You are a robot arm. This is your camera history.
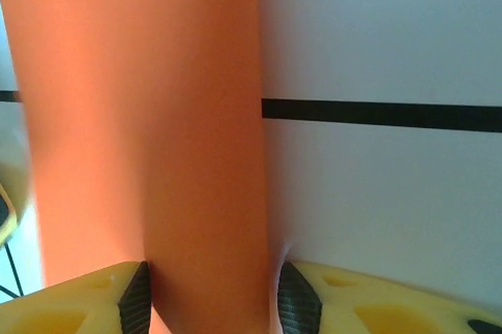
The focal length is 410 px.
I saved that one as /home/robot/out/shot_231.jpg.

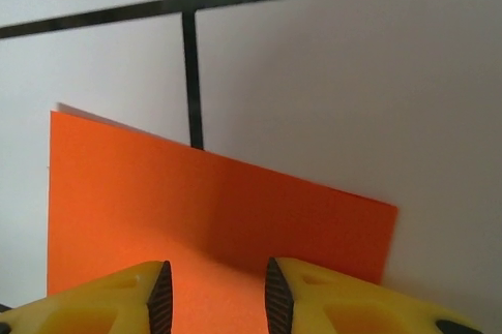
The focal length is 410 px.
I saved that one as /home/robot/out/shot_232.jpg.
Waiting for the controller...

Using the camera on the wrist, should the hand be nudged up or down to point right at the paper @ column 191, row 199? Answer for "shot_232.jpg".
up
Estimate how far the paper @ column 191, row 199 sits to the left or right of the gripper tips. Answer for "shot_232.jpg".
left by 0.3 inches
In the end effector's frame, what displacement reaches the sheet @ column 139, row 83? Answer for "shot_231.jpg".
left by 0.7 inches, up by 1.6 inches and forward by 0.6 inches
